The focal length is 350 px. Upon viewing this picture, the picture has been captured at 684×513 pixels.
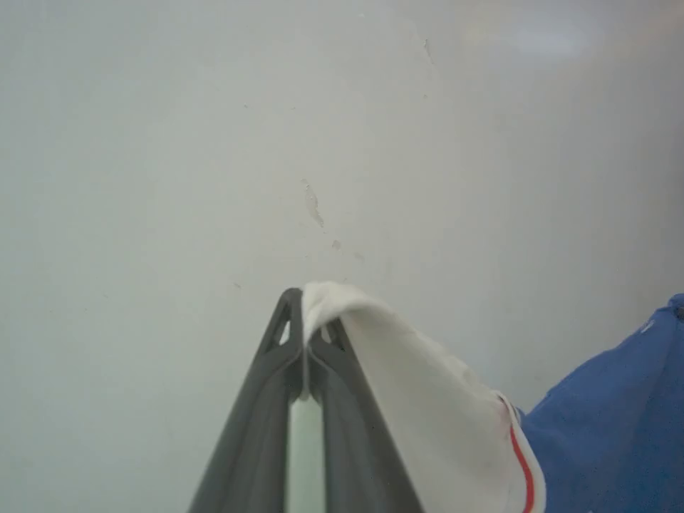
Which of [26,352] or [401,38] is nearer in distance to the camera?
[26,352]

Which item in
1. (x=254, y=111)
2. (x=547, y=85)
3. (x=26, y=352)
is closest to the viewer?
(x=26, y=352)

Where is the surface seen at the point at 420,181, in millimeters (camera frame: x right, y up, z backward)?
(142, 138, -660)

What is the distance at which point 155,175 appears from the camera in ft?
1.745

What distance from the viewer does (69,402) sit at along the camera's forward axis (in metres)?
0.463

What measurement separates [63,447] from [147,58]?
60.6cm

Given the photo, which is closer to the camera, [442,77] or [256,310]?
[256,310]

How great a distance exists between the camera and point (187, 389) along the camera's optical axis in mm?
503

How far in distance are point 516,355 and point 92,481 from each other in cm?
70.0

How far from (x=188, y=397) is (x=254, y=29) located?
625 mm

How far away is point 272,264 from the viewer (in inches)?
22.22

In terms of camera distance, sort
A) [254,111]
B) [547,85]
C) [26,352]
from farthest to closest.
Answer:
[547,85]
[254,111]
[26,352]

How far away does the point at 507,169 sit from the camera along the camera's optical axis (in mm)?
712

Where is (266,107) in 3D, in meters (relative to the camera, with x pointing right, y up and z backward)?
(-0.132, 0.256, -0.597)

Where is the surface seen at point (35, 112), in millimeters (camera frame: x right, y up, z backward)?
(-470, 222, -492)

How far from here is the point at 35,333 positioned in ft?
1.508

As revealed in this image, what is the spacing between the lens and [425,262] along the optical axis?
0.638 m

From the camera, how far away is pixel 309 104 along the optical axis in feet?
2.035

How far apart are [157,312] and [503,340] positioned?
581 mm

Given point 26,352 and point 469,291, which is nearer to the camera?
point 26,352

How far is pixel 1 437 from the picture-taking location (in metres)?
0.438

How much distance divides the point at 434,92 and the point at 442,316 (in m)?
0.427

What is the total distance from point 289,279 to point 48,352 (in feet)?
1.168
